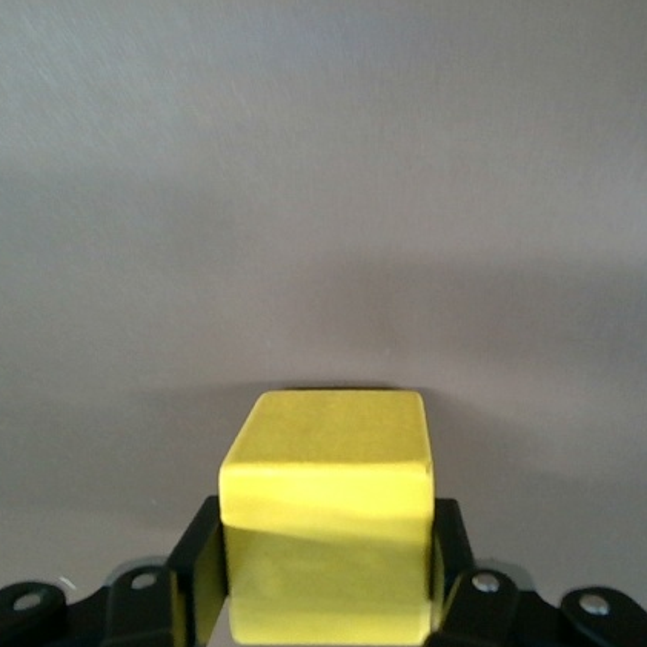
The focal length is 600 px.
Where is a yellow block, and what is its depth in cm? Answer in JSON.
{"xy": [328, 489], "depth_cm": 13.5}
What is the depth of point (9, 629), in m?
0.100
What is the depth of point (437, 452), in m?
0.196
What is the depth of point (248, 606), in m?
0.142
